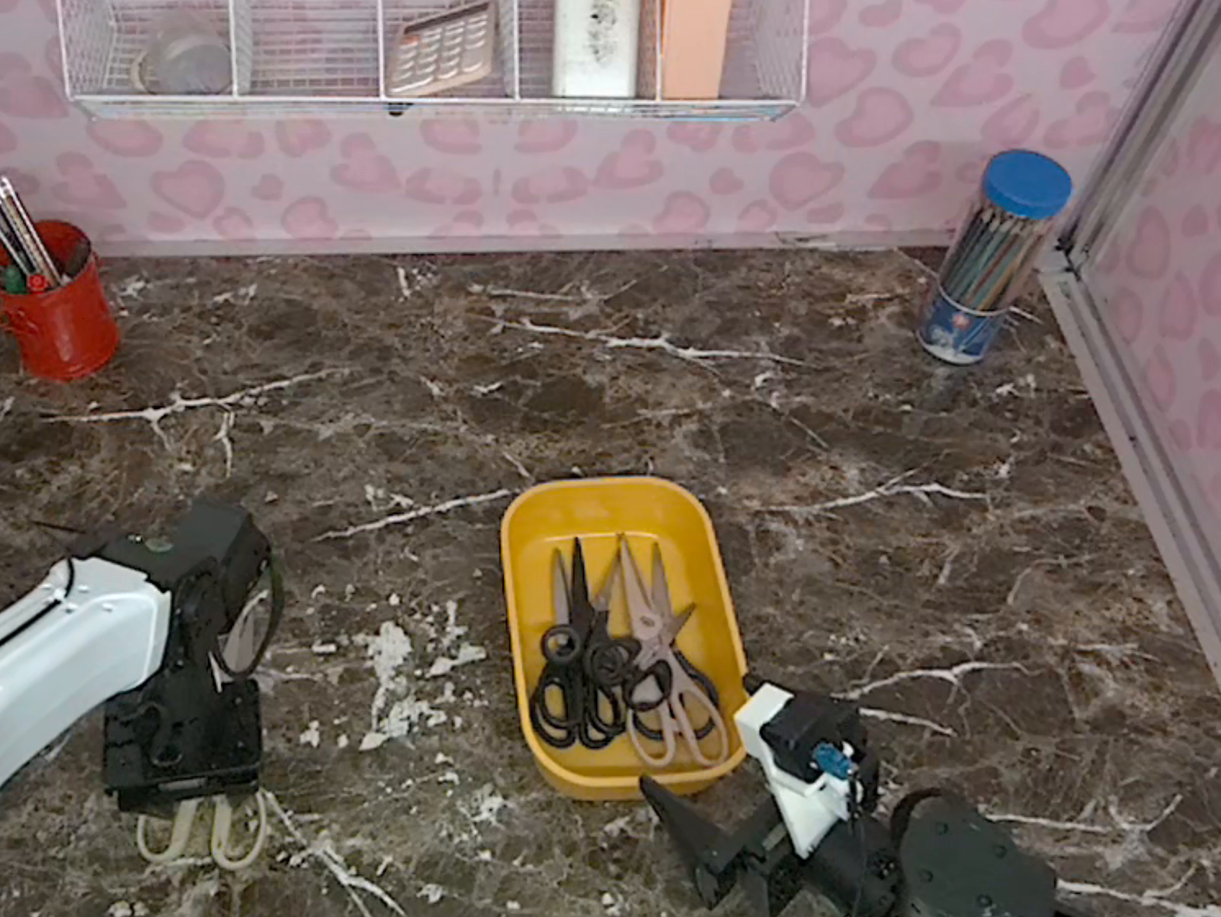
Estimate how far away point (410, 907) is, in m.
0.84
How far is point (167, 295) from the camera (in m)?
1.20
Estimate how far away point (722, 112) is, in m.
0.96
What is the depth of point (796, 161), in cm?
120.0
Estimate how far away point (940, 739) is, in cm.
90.9
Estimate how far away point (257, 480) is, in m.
1.06
